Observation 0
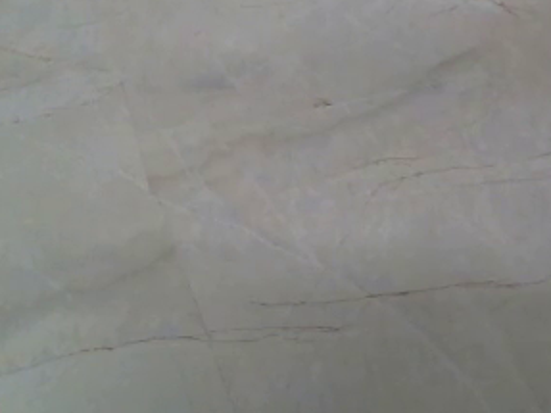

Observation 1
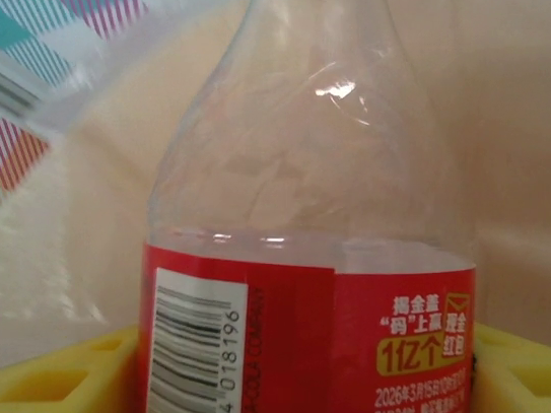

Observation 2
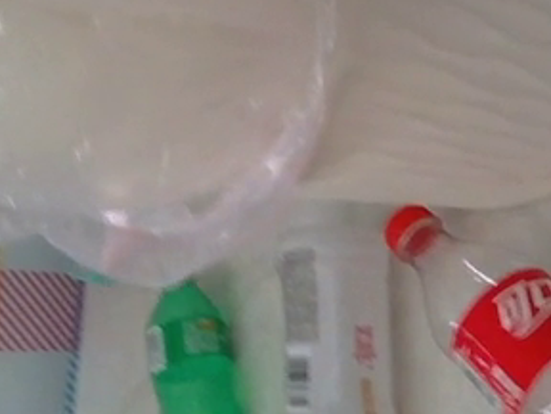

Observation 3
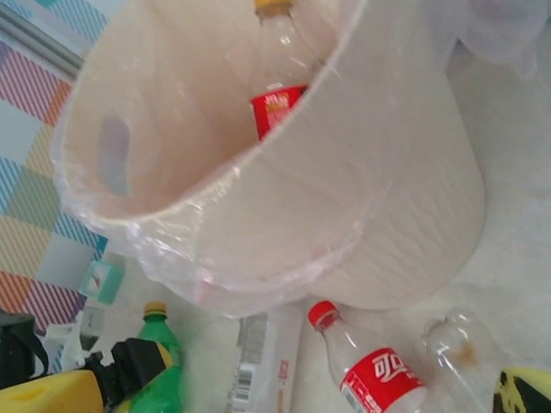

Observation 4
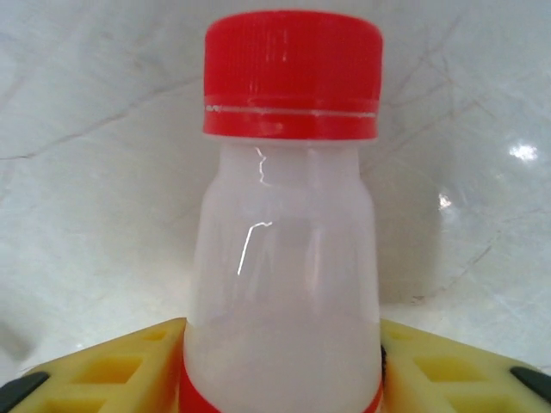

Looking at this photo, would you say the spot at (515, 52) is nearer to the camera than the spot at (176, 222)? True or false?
True.
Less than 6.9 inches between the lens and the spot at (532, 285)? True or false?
True.
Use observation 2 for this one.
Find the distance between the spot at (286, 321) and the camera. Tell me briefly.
Maybe 17.4 inches.
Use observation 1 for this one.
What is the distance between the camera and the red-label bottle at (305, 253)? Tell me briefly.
Looks like 2.4 inches.
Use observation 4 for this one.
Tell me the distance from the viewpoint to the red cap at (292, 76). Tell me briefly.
It's about 2.4 inches away.
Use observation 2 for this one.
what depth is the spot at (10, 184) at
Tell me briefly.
Roughly 8.4 inches.
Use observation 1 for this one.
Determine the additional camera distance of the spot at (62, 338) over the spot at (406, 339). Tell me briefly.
Around 4.0 inches, I think.
